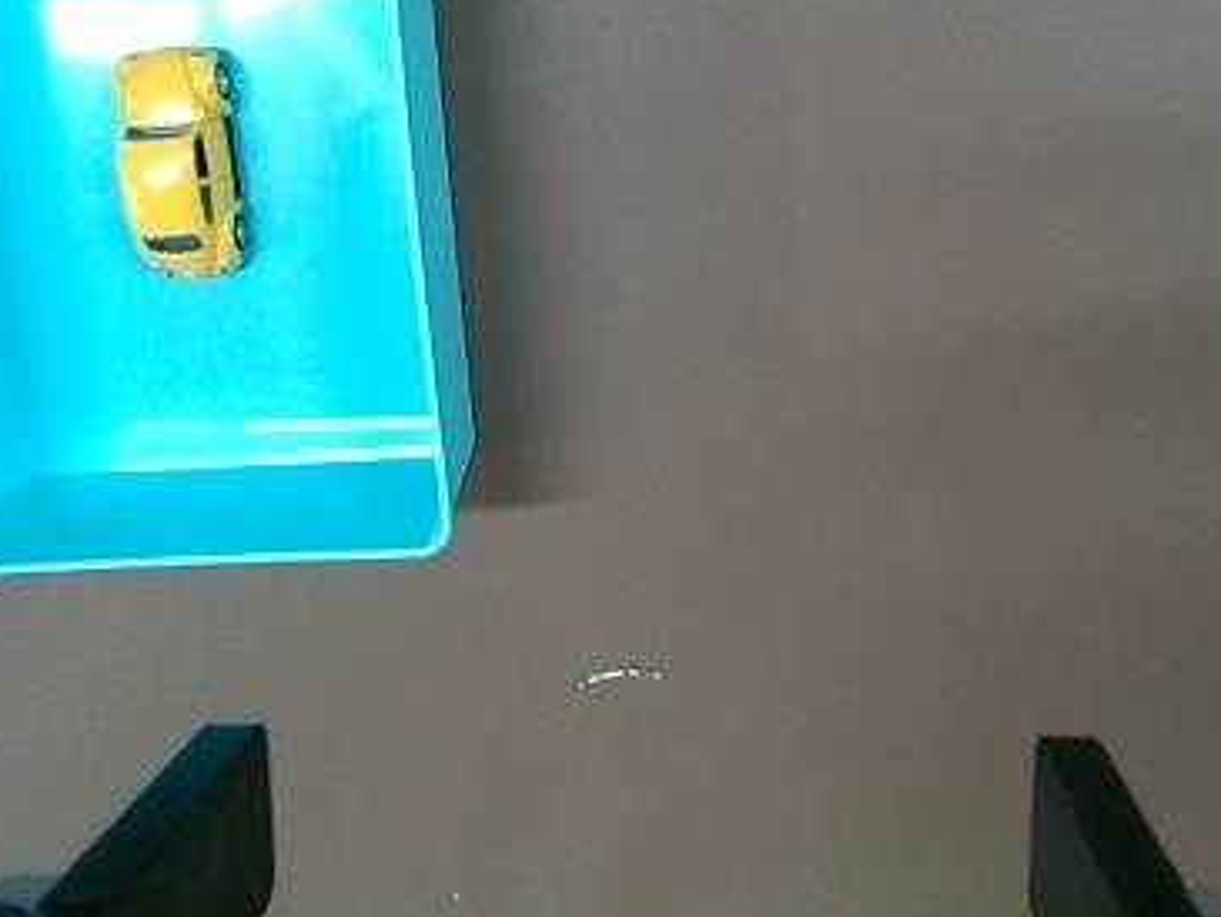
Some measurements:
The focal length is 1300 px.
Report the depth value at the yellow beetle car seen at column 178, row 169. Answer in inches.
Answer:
22.4 in
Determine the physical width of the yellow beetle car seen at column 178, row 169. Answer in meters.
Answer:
0.049 m
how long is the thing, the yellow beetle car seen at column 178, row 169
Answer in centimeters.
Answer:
10.1 cm
